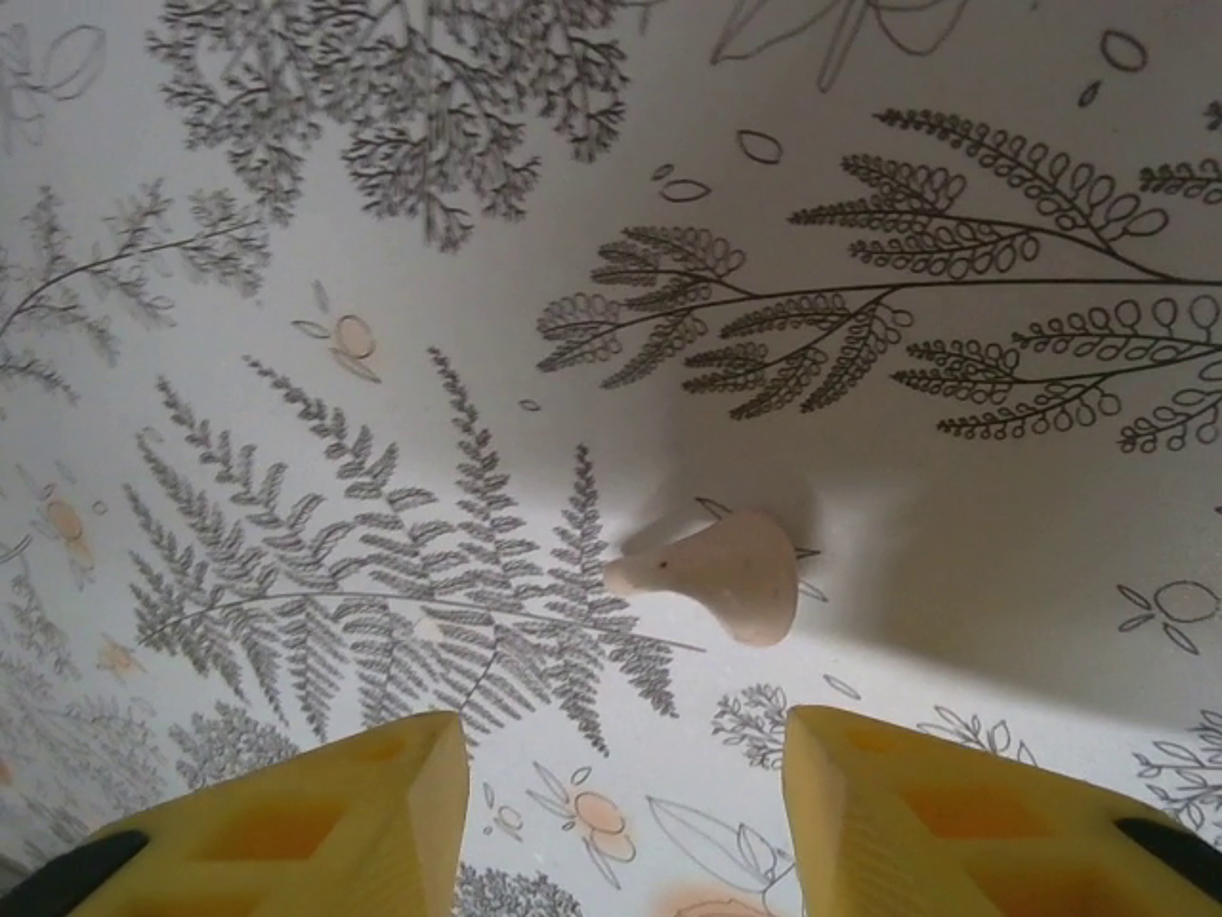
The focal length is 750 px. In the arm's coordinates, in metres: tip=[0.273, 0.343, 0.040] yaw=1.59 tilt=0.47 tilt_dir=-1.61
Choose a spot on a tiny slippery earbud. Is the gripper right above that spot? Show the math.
Tiny slippery earbud: at (736, 564)
Spot straight below the gripper: (703, 625)
Gap right in the image: about 0.006 m
Gap up in the image: about 0.016 m
Image right, in the arm's axes = (cos(yaw), sin(yaw)) = (cos(1.59), sin(1.59)) = (-0.019, 1.000)
Image up, in the arm's axes = (-sin(yaw), cos(yaw)) = (-1.000, -0.019)
Move = gap right * image right + gap up * image up = 0.006 * (-0.019, 1.000) + 0.016 * (-1.000, -0.019) = (-0.016, 0.006) m
Goal = tip + move = (0.273, 0.343) + (-0.016, 0.006) = (0.257, 0.349) m
Distance to move = sqrt((-0.016)^2 + 0.006^2) = 0.017 m
Lined up (within 0.02 m)? 0.017 < 0.02, so yes
